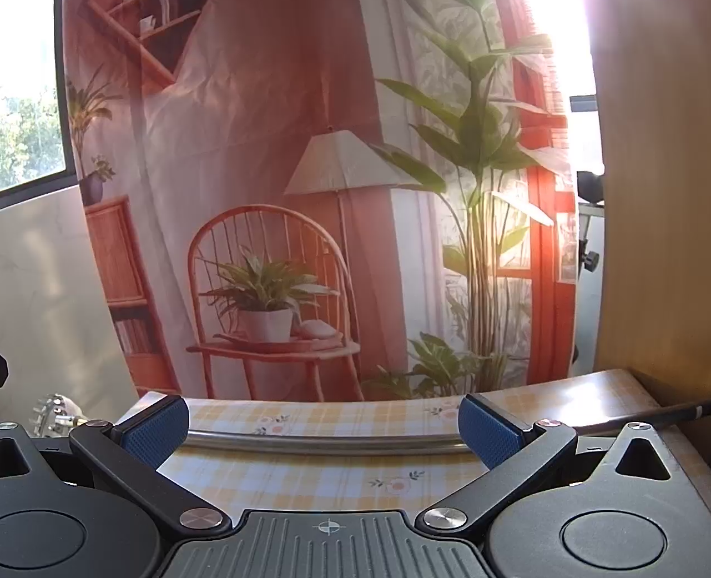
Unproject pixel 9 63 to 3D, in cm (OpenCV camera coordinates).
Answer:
(-136.5, -93.9, 104.2)

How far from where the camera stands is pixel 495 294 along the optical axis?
33.03 inches

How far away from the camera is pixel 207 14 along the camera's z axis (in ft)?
2.45

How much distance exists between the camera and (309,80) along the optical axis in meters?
0.77

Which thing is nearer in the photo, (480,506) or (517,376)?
(480,506)

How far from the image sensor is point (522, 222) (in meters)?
0.78

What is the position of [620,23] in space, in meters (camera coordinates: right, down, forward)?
(0.426, -0.417, 0.452)

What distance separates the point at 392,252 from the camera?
86.4 cm

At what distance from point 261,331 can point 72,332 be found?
0.78 m

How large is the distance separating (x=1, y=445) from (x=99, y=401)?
153.1cm

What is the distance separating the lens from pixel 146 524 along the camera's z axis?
50mm

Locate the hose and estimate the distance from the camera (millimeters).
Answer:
(320,441), 535 millimeters

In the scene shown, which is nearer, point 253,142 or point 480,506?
point 480,506

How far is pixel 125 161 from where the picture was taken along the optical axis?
90.3 cm

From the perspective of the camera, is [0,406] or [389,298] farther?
[0,406]

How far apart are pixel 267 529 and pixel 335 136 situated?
0.82 metres

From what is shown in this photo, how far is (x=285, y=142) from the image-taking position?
2.698 feet

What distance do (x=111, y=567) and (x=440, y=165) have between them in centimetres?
81.9
